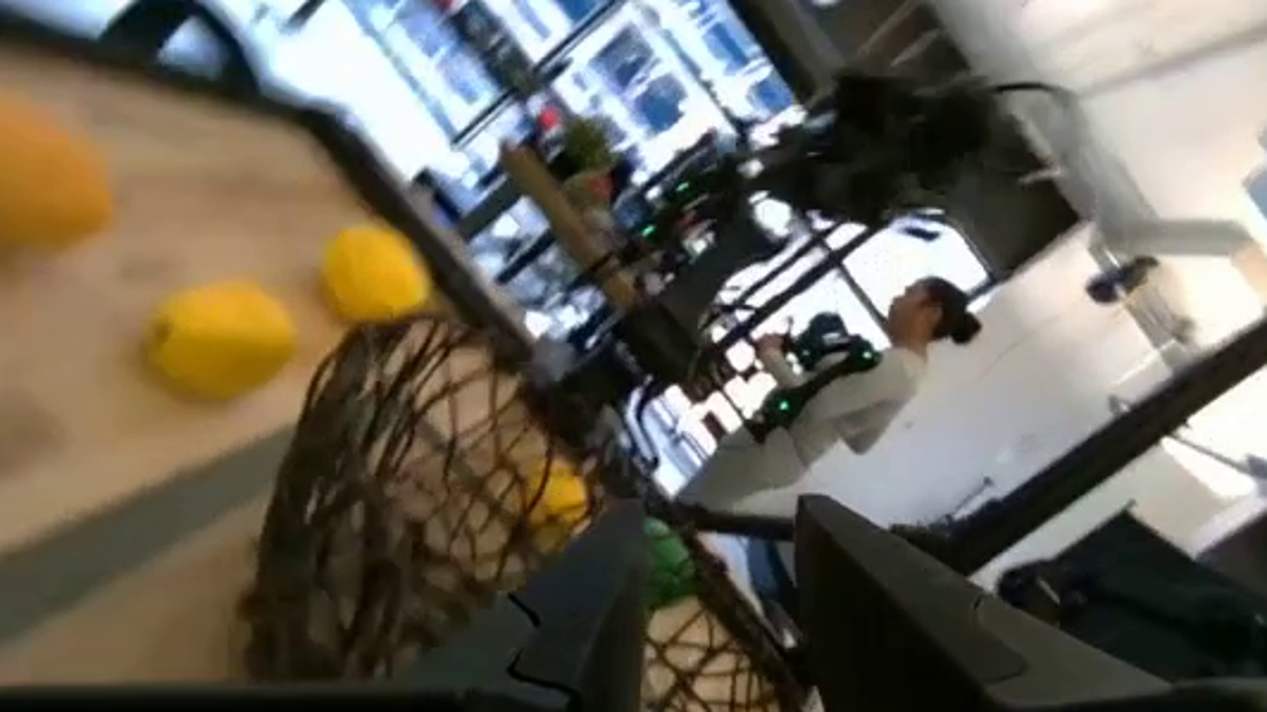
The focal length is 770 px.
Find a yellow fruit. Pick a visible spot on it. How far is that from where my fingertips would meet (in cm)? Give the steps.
Where the fingertips would meet: at (720, 534), depth ≈ 11.0 cm
Yellow fruit: at (225, 332), depth ≈ 34.4 cm
Ahead = object depth - fingertip depth = 34.4 - 11.0 = 23.4 cm
Right of the fingertips ≈ -20.0 cm
Down from the fingertips ≈ -4.9 cm
Distance = √(ahead² + right² + down²) = √(23.4² + (-20.0)² + (-4.9)²) = 31.2 cm
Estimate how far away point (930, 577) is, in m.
0.078
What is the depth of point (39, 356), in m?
0.296
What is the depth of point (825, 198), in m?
0.558
